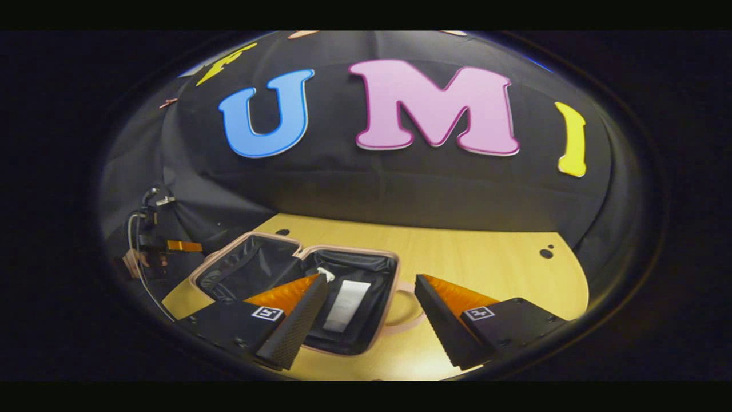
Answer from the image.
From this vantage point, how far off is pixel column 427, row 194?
0.417 m, roughly.

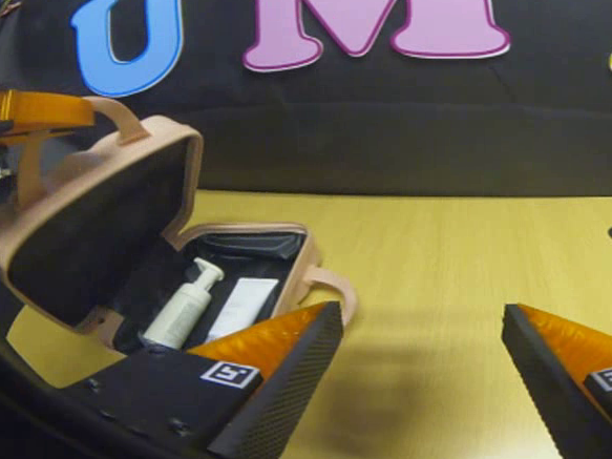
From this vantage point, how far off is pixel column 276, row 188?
0.623 m, roughly.

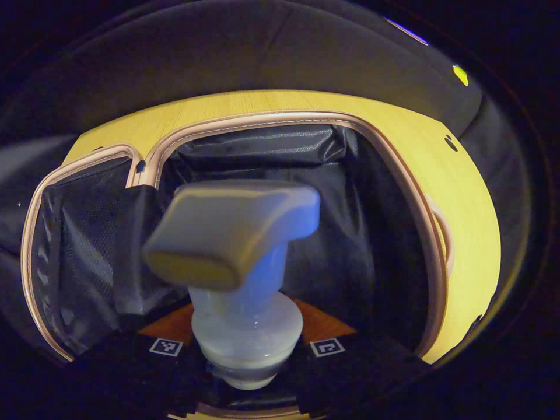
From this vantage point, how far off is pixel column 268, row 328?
0.077 m, roughly.

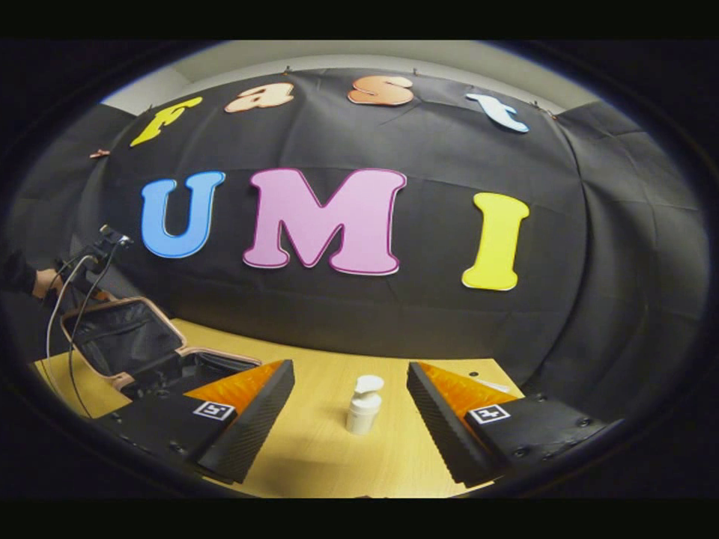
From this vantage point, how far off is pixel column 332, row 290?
0.519 m, roughly.

